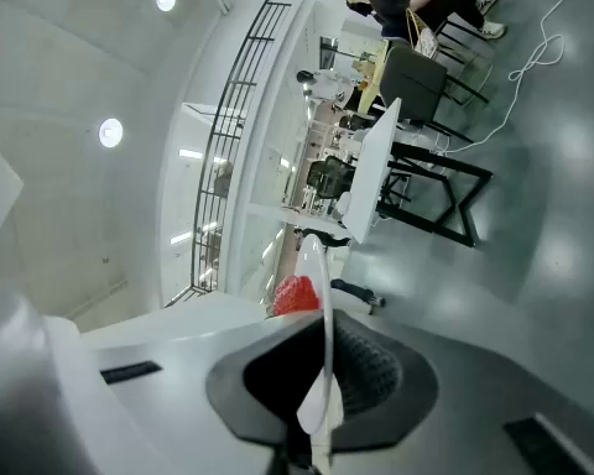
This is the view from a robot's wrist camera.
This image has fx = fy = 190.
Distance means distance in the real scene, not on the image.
[request] distance between the spot at (378, 270) and the spot at (182, 280)? Reply in plain English.
[reply] Close to 7.88 meters.
[request] What depth does the camera see the spot at (182, 280) at? Reply in plain English.
[reply] 7.39 meters from the camera.
[request] Which one is more in the foreground, the spot at (332, 172) or the spot at (425, 287)? Reply in plain English.
[reply] Should be the spot at (425, 287).
[request] Can you tell me whether the spot at (378, 270) or the spot at (290, 215) is closer to the camera? Reply in plain English.
[reply] It looks like the spot at (378, 270) is nearer.
[request] Estimate the camera's range to the spot at (232, 165). Reply in plain English.
[reply] About 4.14 meters from the camera.
[request] Depth of the spot at (156, 199) from the viewer? Reply in plain English.
[reply] Approximately 4.35 meters.
